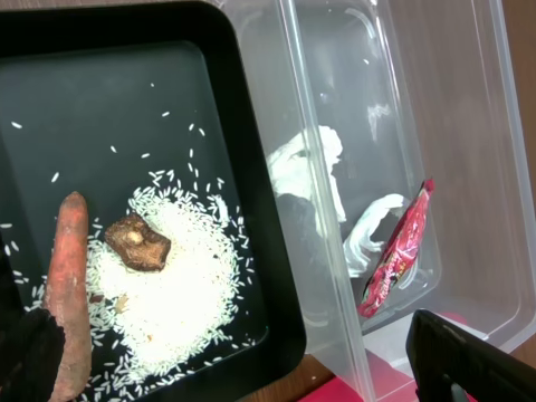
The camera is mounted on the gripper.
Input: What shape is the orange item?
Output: long and narrow, tapering at the top
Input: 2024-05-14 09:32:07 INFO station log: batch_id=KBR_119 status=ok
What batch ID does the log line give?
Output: KBR_119
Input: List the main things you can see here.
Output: black tray, white grains, brown lump, orange carrot-like item, clear plastic bin, crumpled white pieces, red wrapper, dark gripper fingers
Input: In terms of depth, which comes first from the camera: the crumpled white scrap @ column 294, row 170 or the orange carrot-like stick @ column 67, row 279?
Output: orange carrot-like stick
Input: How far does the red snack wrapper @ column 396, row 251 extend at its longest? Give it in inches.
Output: 5.0
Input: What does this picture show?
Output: A black tray holding scattered white rice-like grains, a brown lump and a long orange carrot-like item sits beside a clear plastic bin with crumpled white pieces and a red wrapper in it.
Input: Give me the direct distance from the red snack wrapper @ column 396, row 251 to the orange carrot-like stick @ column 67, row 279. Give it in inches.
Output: 9.9
